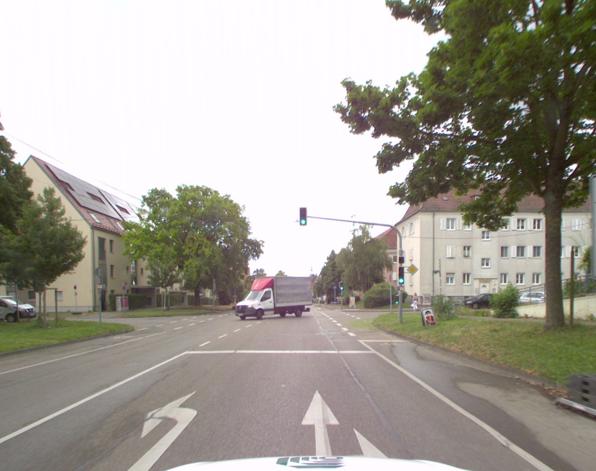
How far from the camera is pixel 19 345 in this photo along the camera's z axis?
513 inches

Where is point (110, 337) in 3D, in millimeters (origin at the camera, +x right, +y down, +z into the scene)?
(-8228, 4449, 17650)

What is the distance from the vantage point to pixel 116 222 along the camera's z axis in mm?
51719

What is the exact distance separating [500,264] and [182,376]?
43.2 meters

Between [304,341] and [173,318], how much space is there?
68.6 feet

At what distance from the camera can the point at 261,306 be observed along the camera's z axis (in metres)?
29.4

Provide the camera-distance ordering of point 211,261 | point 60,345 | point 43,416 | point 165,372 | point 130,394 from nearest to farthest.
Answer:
point 43,416 < point 130,394 < point 165,372 < point 60,345 < point 211,261

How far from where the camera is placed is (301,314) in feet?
107

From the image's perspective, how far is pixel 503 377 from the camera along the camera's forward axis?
765 centimetres

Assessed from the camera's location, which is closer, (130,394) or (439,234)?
(130,394)

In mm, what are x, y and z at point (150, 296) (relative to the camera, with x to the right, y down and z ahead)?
(-19393, 7978, 53686)

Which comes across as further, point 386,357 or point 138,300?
point 138,300

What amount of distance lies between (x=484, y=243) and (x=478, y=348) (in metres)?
37.3

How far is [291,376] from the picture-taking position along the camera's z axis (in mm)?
7972

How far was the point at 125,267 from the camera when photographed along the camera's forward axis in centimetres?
5015

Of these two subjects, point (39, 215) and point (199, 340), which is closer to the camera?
point (199, 340)

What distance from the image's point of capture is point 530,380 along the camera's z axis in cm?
717

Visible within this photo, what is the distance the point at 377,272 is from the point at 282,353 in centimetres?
4461

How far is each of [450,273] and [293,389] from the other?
133 feet

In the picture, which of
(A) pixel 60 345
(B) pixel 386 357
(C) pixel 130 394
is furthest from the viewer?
(A) pixel 60 345

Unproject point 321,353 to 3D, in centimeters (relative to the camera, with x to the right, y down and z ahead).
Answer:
(69, 335, 1133)

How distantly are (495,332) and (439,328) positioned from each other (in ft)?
12.6

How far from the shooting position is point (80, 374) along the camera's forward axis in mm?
8580
